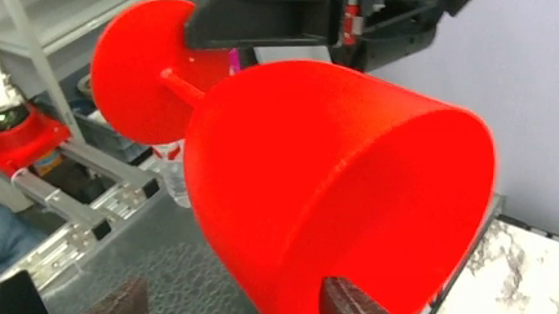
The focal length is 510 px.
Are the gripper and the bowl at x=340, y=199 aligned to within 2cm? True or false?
false

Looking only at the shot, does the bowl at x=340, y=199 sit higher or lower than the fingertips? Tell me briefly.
The bowl at x=340, y=199 is higher in the shot.

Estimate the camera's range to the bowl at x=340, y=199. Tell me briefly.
In camera coordinates, the bowl at x=340, y=199 has a depth of 17.8cm.

